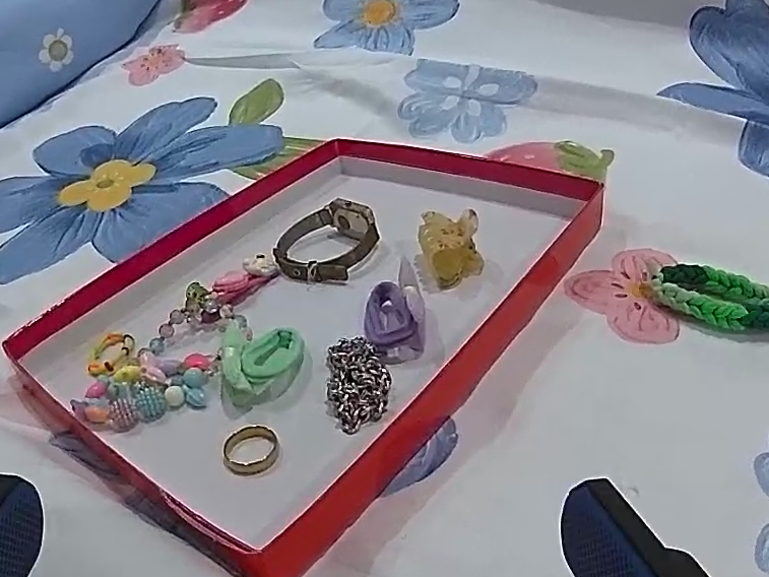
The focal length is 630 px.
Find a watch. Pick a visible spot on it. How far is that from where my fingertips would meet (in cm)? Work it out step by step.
Where the fingertips would meet: pixel (302, 474), depth ≈ 12.9 cm
Watch: pixel (348, 219), depth ≈ 37.8 cm
Ahead = object depth − fingertip depth = 37.8 − 12.9 = 24.9 cm
Right of the fingertips ≈ 3.0 cm
Down from the fingertips ≈ -8.6 cm
Distance = √(ahead² + right² + down²) = √(24.9² + 3.0² + (-8.6)²) = 26.5 cm
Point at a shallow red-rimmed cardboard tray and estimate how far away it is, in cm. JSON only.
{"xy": [275, 563], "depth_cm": 18.5}
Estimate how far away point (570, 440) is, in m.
0.225
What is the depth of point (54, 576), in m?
0.175
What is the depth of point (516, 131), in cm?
44.1
